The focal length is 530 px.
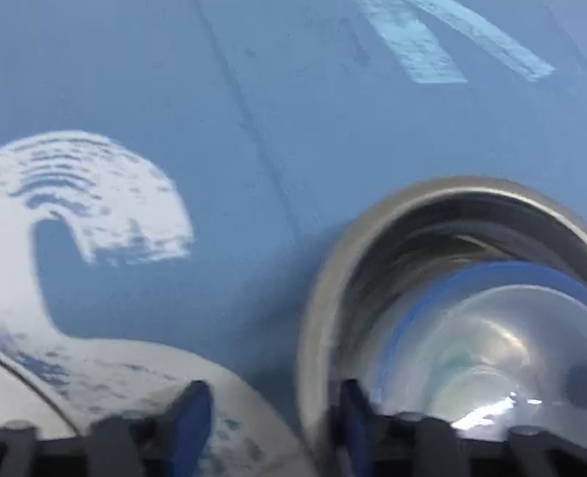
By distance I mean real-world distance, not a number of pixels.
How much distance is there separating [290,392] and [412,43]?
0.203 metres

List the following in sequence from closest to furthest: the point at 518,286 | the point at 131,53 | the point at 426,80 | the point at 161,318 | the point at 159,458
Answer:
the point at 159,458 < the point at 518,286 < the point at 161,318 < the point at 131,53 < the point at 426,80

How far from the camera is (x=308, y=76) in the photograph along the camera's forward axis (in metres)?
0.252

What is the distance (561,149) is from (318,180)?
0.153 m

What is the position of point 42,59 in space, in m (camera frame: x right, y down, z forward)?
(-0.119, -0.086, 0.225)

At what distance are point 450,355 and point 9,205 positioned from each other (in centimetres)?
17.2

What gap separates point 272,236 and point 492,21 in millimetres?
228

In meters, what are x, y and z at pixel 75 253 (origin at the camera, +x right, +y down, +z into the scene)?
(-0.082, 0.005, 0.188)

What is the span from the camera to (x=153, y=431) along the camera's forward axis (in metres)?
0.102

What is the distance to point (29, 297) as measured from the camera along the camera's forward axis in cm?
17.7

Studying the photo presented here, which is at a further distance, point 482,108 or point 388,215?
point 482,108

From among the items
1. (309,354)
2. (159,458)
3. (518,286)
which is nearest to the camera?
(159,458)

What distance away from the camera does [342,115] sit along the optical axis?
0.245 metres

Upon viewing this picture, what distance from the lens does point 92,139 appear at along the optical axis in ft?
0.693

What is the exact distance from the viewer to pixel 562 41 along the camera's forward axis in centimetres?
33.1

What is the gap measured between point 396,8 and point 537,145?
0.380ft

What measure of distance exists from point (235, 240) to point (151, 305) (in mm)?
41

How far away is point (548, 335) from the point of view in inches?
6.53

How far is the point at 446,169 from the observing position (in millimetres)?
246

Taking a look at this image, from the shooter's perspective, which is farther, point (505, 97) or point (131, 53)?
point (505, 97)

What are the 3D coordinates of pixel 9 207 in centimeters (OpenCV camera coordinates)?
(-11.2, -1.3, 19.0)

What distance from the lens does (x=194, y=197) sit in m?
0.209

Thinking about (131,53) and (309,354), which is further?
(131,53)
